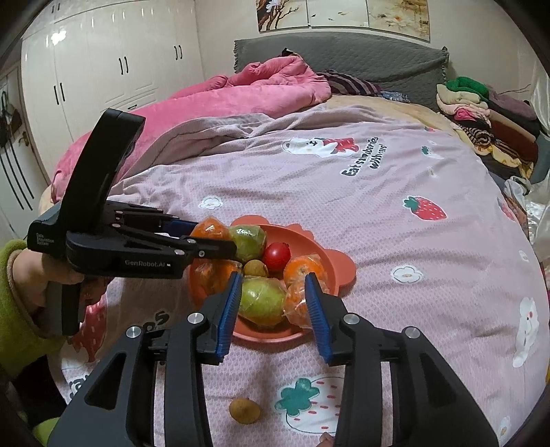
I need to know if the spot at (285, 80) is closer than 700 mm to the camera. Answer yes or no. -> no
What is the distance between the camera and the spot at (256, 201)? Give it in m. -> Estimated at 0.293 m.
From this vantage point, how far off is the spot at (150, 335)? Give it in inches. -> Maybe 2.7 in.
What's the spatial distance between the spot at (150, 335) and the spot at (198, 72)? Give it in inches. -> I'd say 123.0 in.
